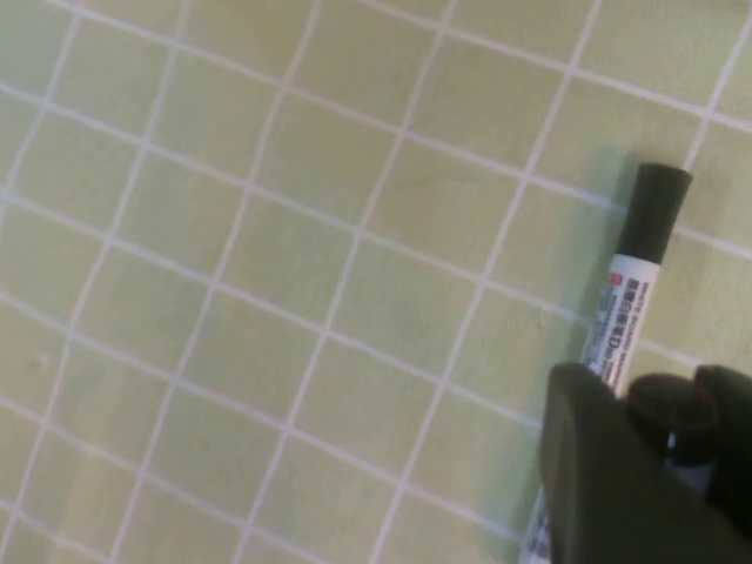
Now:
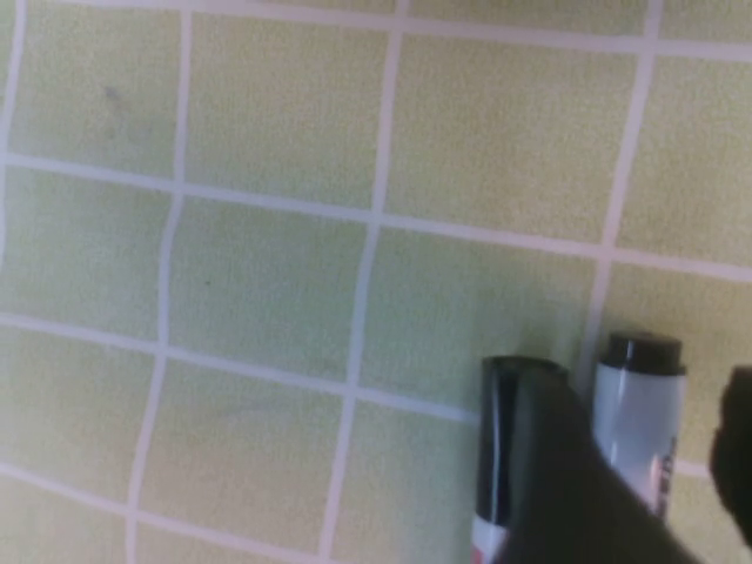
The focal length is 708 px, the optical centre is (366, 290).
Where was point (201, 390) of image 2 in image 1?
[424, 161]
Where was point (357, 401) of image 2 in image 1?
[529, 183]
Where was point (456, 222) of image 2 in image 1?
[622, 79]
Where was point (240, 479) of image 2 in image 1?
[437, 222]
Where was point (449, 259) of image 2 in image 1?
[613, 101]
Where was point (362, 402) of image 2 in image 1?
[532, 184]
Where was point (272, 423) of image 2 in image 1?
[468, 188]
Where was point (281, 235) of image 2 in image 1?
[505, 69]
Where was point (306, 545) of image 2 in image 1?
[473, 269]
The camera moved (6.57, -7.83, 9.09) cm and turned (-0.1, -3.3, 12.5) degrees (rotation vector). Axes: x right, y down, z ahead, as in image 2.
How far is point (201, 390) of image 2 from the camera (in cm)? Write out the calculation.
Same point in image 1: (424, 161)
Lens distortion: small
Without the rotation = (424, 161) rotated by (0.1, 3.3, -12.5) degrees = (435, 145)
Parallax in y = 145 - 390 = -245 px
Pixels from centre = 145 - 290 = -145 px
Depth = (focal length * move down - pixels from centre * move ahead) / parallax = (708 * (-7.83) - (-145) * 9.09) / (-245) = (-5543.64 - (-1318.05)) / (-245) = -4225.59 / (-245) = 17.2 cm
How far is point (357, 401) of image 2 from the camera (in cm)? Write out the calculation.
Same point in image 1: (529, 183)
Lens distortion: small
Without the rotation = (529, 183) rotated by (0.1, 3.3, -12.5) degrees = (545, 143)
Parallax in y = 143 - 401 = -258 px
Pixels from centre = 143 - 290 = -147 px
Depth = (focal length * move down - pixels from centre * move ahead) / parallax = (708 * (-7.83) - (-147) * 9.09) / (-258) = (-5543.64 - (-1336.23)) / (-258) = -4207.41 / (-258) = 16.3 cm
